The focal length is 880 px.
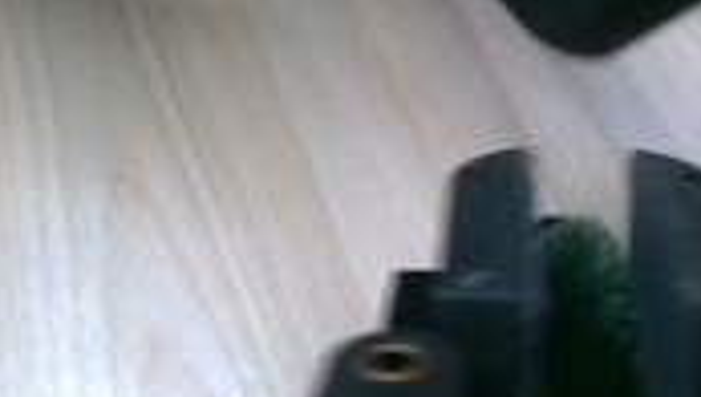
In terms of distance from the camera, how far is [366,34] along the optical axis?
20.1cm

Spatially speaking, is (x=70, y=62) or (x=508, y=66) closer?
(x=508, y=66)

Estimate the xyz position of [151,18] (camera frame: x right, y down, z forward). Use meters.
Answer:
(-0.046, -0.043, 0.216)

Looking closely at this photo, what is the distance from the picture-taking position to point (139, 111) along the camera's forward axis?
20.2 centimetres

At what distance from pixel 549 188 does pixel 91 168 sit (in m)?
0.097

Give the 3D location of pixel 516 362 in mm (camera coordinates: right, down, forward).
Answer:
(13, 13, 69)

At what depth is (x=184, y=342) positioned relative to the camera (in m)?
0.171

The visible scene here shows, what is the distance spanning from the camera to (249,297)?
6.82 inches

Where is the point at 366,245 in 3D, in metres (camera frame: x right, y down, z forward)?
(0.004, 0.009, 0.174)

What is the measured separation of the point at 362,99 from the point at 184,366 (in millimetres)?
66

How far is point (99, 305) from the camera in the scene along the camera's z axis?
17.9 centimetres

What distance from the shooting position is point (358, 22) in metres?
0.203

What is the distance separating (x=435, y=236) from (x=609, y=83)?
5.1cm

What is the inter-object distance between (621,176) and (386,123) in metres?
0.050

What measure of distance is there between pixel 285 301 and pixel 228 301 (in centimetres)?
1.1

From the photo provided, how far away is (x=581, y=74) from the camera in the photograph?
184mm

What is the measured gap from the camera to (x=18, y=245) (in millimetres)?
190

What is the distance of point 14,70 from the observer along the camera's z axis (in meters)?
0.216
